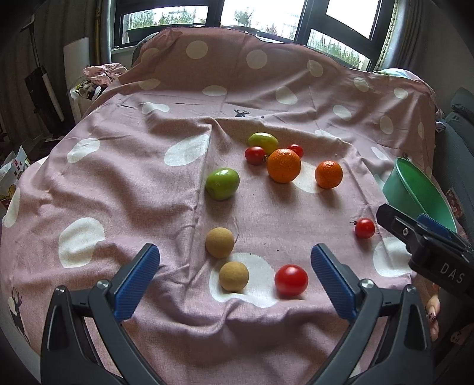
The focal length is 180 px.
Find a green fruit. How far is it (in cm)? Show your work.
Pixel: (222, 184)
Edge pixels: (214, 199), (229, 168)
Size in the image = sqrt((229 - 214)**2 + (199 - 168)**2) = 34 px
Real size ~ 3.9 cm
Distance = focal length * real size / size in the image = 180 * 3.9 / 34 = 20.6 cm
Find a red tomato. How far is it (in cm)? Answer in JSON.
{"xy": [291, 280], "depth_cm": 13.4}
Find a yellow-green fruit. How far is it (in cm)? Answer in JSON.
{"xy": [263, 142], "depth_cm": 26.1}
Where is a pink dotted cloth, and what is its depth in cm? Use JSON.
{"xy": [133, 184], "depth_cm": 18.1}
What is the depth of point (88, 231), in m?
0.145
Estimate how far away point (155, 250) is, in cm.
10.3
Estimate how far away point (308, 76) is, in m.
0.454
